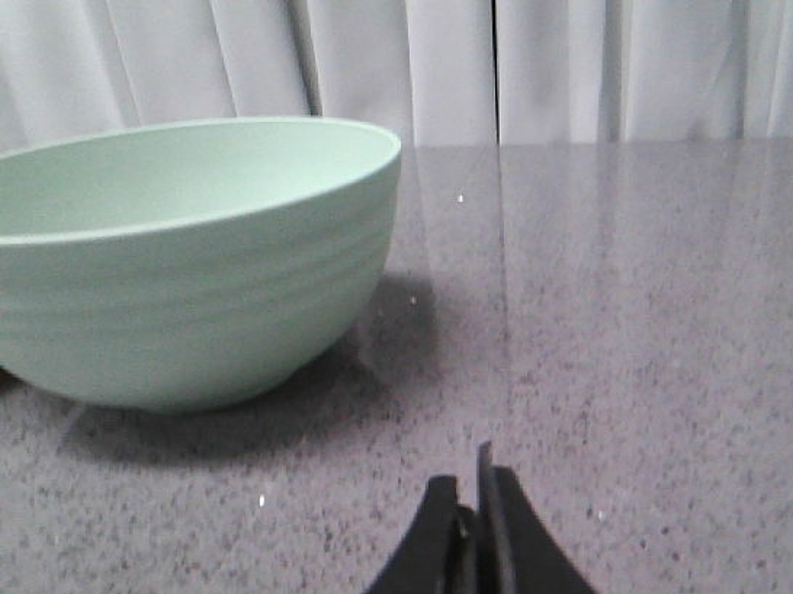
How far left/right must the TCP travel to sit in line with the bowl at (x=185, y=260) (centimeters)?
9.0 cm to the left

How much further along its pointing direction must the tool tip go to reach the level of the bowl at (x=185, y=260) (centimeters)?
about 12.0 cm

